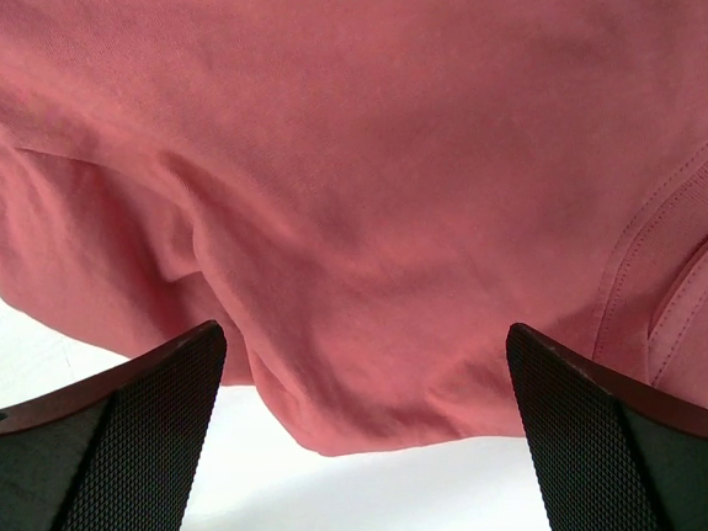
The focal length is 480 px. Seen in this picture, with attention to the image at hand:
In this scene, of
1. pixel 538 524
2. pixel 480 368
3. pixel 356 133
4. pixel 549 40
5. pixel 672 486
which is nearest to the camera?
pixel 672 486

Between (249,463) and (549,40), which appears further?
(249,463)

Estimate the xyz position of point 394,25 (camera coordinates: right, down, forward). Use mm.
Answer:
(13, -75, 151)

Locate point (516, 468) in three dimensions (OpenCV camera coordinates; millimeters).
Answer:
(81, 101, 234)

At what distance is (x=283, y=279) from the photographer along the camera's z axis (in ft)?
0.636

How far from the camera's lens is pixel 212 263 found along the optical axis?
189mm

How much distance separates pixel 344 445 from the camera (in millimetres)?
213

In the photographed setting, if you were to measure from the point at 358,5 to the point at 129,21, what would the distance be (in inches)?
3.06

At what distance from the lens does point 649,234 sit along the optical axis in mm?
166

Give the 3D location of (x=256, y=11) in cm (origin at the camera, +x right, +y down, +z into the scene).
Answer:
(-3.1, -8.1, 15.6)

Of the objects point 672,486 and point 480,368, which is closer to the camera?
point 672,486

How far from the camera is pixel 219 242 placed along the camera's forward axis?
187mm

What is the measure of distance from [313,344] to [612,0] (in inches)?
6.19

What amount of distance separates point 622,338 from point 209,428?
0.206 meters

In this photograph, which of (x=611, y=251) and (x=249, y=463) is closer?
(x=611, y=251)

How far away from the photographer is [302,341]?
200mm

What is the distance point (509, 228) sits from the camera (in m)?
0.173

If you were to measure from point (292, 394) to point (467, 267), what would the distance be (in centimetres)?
9.1

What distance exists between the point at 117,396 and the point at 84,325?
0.440 ft

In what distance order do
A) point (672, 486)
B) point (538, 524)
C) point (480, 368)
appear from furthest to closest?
1. point (538, 524)
2. point (480, 368)
3. point (672, 486)

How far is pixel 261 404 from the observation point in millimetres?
244

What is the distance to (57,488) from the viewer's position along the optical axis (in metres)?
0.073

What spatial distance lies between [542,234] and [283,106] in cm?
10.2
